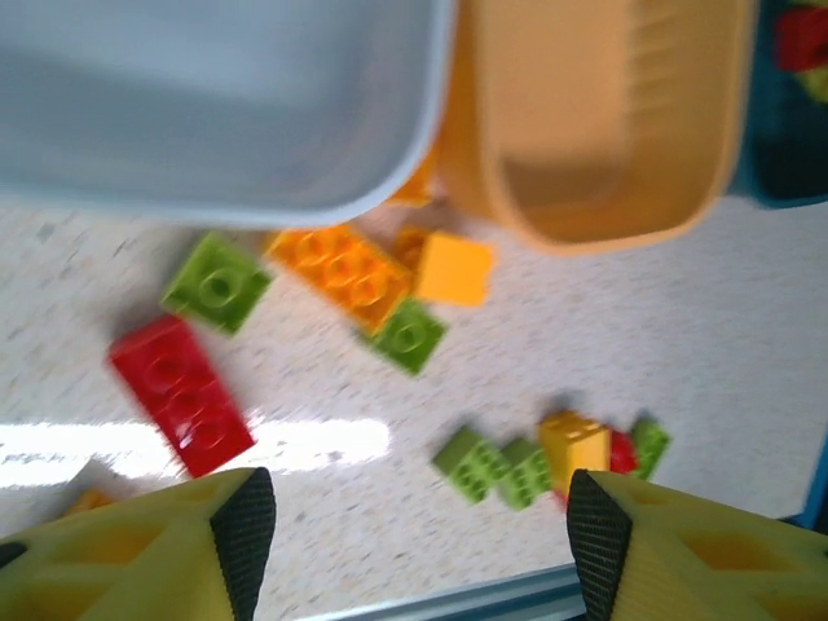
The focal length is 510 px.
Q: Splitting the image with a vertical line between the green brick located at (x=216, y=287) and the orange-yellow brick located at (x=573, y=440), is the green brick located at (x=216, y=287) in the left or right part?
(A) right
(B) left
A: (B)
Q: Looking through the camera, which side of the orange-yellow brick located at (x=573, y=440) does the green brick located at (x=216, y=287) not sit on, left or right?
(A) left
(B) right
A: (B)
